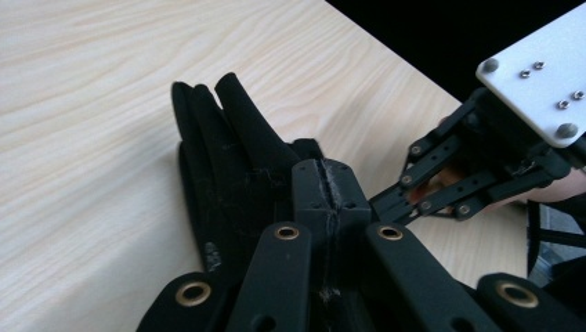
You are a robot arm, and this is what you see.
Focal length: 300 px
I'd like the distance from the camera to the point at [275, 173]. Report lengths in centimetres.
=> About 13.2 centimetres.
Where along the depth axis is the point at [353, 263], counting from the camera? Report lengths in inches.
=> About 3.3 inches.
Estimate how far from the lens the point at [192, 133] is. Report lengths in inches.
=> About 7.4 inches.
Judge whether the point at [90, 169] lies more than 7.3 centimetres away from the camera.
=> Yes.
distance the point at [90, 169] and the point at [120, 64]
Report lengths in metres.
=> About 0.095 metres.
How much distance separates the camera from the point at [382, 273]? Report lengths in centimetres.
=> About 6.4 centimetres.
